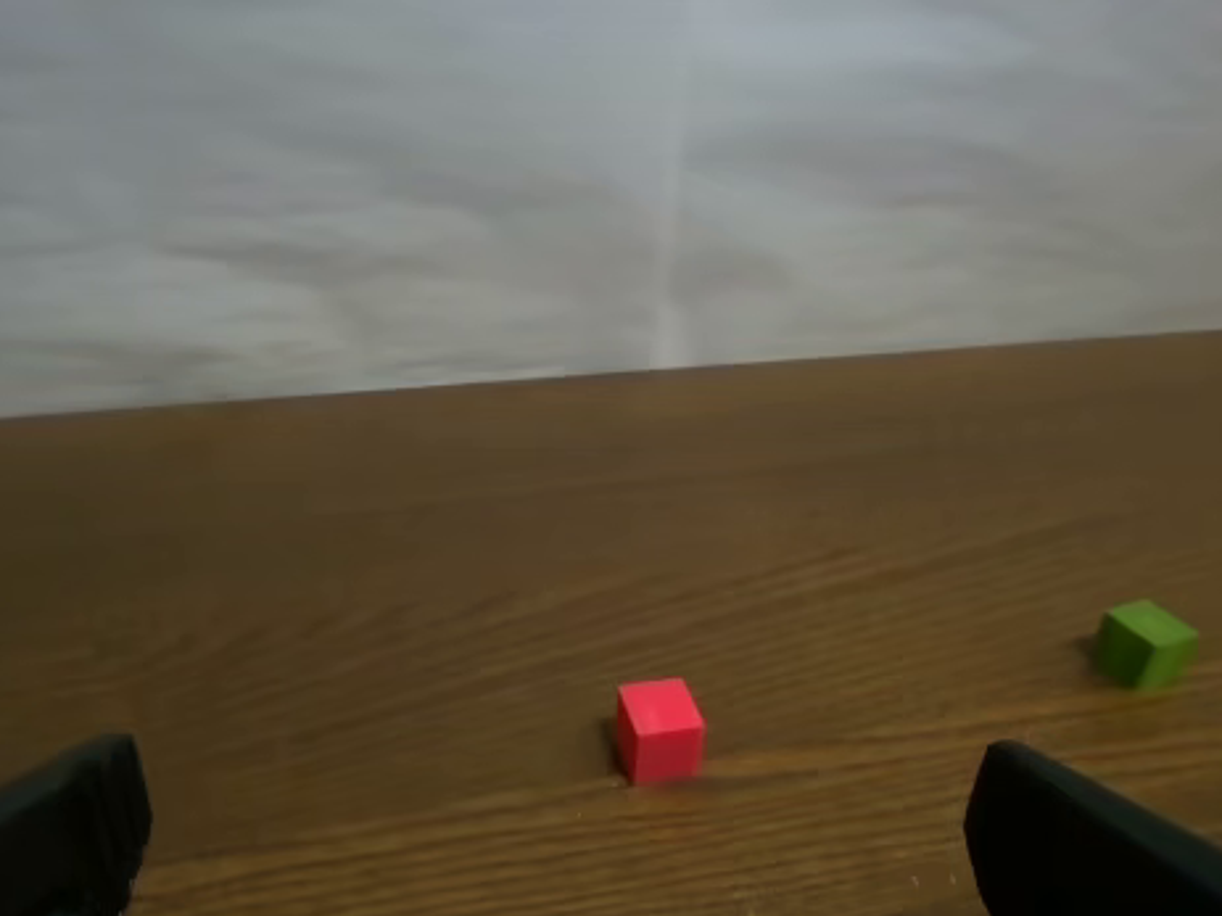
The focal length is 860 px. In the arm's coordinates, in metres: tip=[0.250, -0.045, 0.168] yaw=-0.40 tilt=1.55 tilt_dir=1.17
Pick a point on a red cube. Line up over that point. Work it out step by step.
Red cube: at (661, 727)
Where the gripper would land: below the picture
Error right in the picture: about 0.035 m
Error up in the picture: about 0.167 m
Picture right, in the arm's axes = (cos(yaw), sin(yaw)) = (cos(-0.40), sin(-0.40)) = (0.921, -0.389)
Picture up, in the arm's axes = (-sin(yaw), cos(yaw)) = (0.389, 0.921)
Move = error right * picture right + error up * picture up = 0.035 * (0.921, -0.389) + 0.167 * (0.389, 0.921) = (0.097, 0.140) m
Goal = tip + move = (0.250, -0.045) + (0.097, 0.140) = (0.347, 0.095) m
Length of the move = sqrt(0.097^2 + 0.140^2) = 0.170 m
Lined up before moving (within 0.02 m)? 0.170 >= 0.02, so no
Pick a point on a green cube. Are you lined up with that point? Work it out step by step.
Green cube: at (1141, 650)
Where the gripper would land: below the picture
Error right in the picture: about 0.246 m
Error up in the picture: about 0.235 m
Picture right, in the arm's axes = (cos(yaw), sin(yaw)) = (cos(-0.40), sin(-0.40)) = (0.921, -0.389)
Picture up, in the arm's axes = (-sin(yaw), cos(yaw)) = (0.389, 0.921)
Move = error right * picture right + error up * picture up = 0.246 * (0.921, -0.389) + 0.235 * (0.389, 0.921) = (0.318, 0.121) m
Goal = tip + move = (0.250, -0.045) + (0.318, 0.121) = (0.568, 0.076) m
Length of the move = sqrt(0.318^2 + 0.121^2) = 0.340 m
Lined up (within 0.02 m)? 0.340 >= 0.02, so no
